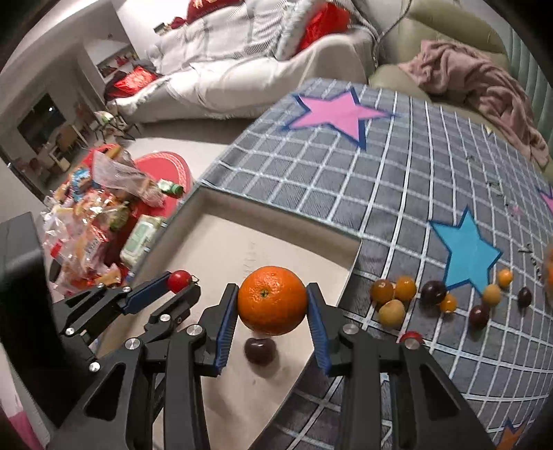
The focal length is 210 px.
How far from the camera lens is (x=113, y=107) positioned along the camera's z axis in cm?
151.6

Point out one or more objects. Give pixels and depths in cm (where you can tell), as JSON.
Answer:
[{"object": "checked blanket", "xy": [345, 180], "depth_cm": 25.7}, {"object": "dark plum", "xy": [260, 350], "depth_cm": 15.9}, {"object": "blue star", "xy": [468, 253]}, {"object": "orange", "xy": [272, 299], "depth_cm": 10.0}]

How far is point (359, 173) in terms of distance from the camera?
0.258 meters

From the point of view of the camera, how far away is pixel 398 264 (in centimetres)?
19.1

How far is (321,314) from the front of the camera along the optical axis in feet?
0.291

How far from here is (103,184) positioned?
0.407 metres

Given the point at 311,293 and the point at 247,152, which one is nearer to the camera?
the point at 311,293

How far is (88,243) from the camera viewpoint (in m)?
0.444

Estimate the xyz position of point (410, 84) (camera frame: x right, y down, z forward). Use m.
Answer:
(0.484, -0.529, 0.478)

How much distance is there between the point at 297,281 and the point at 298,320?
2.0 centimetres

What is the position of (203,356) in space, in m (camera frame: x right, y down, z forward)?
(-0.025, 0.044, 0.067)

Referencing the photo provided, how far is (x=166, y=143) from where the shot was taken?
1.586 meters

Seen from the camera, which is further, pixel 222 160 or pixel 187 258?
pixel 222 160

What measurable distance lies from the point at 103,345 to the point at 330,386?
0.267 metres

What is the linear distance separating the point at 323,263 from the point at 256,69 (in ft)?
3.559

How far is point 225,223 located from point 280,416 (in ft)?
0.736

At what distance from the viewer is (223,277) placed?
223 millimetres
